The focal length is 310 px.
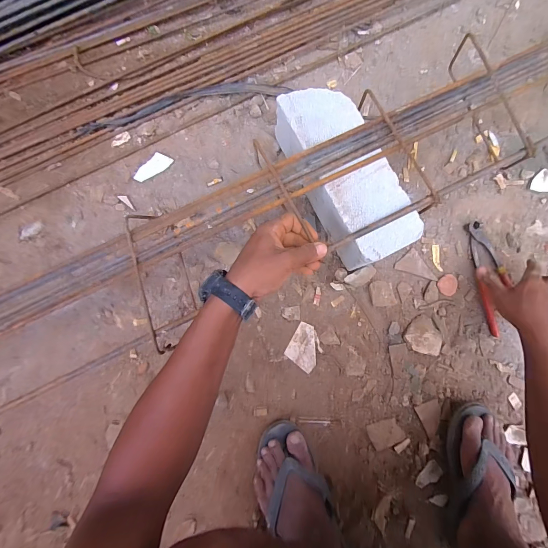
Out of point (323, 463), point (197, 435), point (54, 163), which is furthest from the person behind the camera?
point (54, 163)

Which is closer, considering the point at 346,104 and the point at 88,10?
the point at 346,104

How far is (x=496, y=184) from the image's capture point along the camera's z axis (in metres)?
0.588

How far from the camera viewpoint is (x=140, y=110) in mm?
659

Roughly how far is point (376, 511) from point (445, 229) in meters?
0.527

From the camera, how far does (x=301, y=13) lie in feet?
2.135

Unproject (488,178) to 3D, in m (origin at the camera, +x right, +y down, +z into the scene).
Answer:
(0.443, -0.197, 0.590)

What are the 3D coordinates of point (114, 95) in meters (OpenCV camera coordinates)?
(-0.341, -0.389, 0.664)

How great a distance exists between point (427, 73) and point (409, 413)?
69.9cm

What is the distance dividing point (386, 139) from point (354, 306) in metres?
0.316

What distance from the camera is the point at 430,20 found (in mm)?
622

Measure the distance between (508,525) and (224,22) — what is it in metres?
1.067

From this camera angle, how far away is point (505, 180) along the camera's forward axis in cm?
58.8

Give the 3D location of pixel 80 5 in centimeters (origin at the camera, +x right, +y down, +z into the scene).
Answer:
(-42.2, -59.2, 66.2)

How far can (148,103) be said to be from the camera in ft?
2.170

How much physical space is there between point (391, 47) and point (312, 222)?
1.431ft

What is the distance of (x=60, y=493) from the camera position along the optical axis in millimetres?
618

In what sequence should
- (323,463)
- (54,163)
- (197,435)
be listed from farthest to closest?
(54,163), (323,463), (197,435)

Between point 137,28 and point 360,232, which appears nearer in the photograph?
point 360,232

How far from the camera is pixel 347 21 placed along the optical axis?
2.097 feet

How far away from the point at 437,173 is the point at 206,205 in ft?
1.573

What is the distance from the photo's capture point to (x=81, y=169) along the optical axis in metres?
0.661

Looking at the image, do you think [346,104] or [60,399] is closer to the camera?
[346,104]
